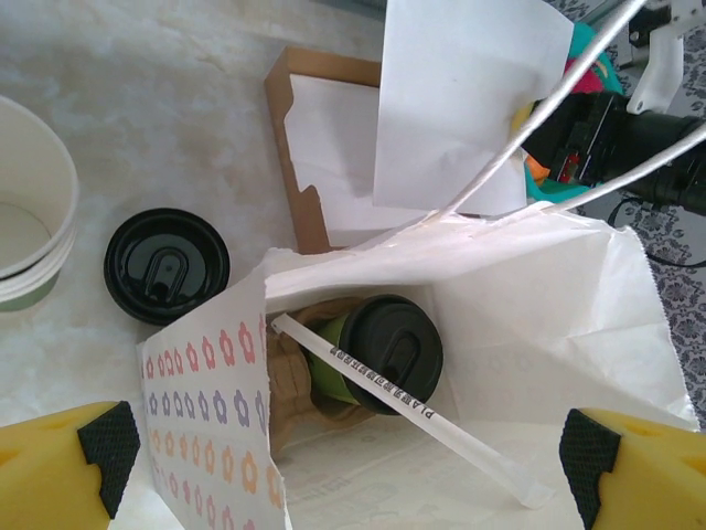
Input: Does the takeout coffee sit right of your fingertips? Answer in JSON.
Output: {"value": true}
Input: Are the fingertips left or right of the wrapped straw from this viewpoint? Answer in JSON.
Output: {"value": "left"}
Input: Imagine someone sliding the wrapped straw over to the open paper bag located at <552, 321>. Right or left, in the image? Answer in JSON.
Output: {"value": "right"}
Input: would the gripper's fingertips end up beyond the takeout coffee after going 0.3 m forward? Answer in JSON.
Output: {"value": true}
